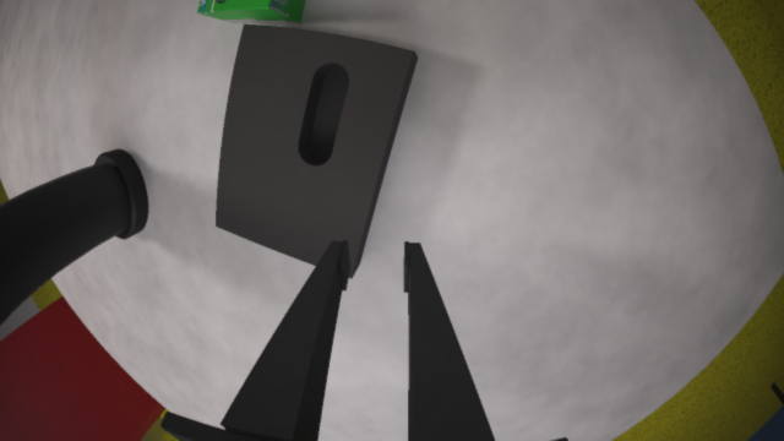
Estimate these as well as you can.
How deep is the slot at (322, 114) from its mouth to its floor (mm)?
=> 17 millimeters
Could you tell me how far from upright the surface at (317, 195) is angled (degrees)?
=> 90°
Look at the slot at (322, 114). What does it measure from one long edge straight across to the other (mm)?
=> 22 millimeters
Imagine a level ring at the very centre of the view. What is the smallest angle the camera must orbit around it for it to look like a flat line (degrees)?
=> 68°
